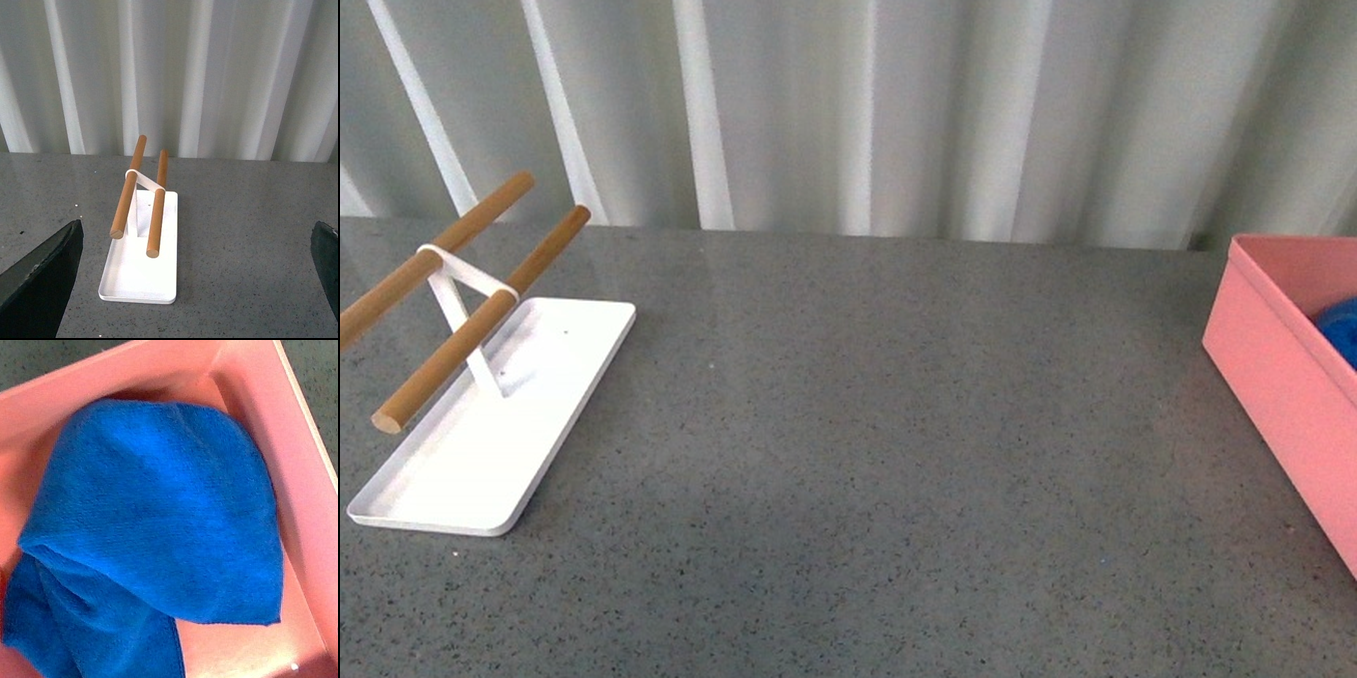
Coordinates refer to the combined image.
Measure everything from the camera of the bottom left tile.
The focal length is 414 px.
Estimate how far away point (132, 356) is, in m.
0.256
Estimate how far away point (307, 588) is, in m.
0.321
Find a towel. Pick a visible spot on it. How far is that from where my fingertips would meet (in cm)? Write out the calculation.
Where the fingertips would meet: pixel (159, 604), depth ≈ 10.0 cm
Towel: pixel (152, 554), depth ≈ 27.7 cm
Forward = object depth - fingertip depth = 27.7 - 10.0 = 17.7 cm
Right of the fingertips ≈ 1.0 cm
Down from the fingertips ≈ 0.6 cm
Total distance = sqrt(forward^2 + right^2 + down^2) = sqrt(17.7^2 + 1.0^2 + 0.6^2) = 17.7 cm
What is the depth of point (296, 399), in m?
0.238
